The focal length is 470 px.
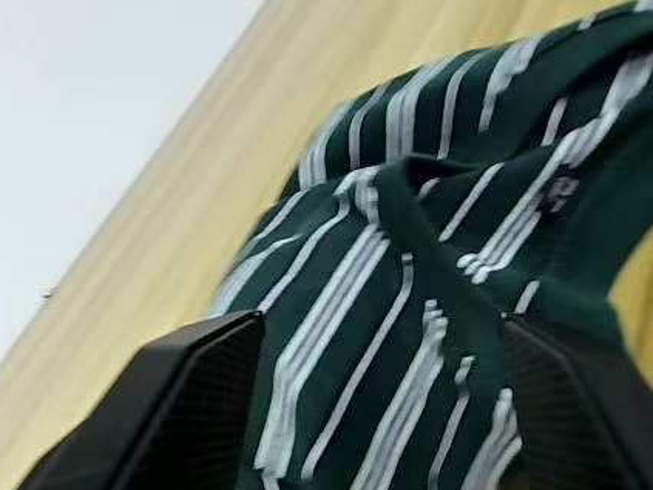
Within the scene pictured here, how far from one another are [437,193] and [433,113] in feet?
0.139

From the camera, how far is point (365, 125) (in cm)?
22.9

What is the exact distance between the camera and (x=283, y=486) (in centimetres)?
15.6

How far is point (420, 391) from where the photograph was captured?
0.156 m

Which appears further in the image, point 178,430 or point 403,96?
point 403,96

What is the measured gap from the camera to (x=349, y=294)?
0.181 meters

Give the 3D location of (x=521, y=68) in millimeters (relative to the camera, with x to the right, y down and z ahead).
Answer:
(79, -71, 190)

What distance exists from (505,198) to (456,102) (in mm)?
53

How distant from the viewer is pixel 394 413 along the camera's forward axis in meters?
0.155

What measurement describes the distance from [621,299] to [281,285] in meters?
0.128

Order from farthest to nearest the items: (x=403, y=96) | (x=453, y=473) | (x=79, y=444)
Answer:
(x=403, y=96), (x=453, y=473), (x=79, y=444)

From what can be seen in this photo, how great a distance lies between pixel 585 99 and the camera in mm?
177

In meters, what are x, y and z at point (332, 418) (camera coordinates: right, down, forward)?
(0.002, 0.061, 0.161)

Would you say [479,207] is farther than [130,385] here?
Yes

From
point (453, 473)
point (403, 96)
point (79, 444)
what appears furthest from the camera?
point (403, 96)

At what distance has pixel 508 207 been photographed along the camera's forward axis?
174 millimetres

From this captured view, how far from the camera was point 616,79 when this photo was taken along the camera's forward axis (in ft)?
0.569

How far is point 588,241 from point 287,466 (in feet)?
0.431

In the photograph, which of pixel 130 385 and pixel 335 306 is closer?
pixel 130 385

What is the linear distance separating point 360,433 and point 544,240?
0.312 feet

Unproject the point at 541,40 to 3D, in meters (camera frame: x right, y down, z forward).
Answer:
(0.086, -0.082, 0.188)

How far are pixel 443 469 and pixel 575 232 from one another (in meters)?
0.094

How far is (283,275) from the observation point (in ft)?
0.667
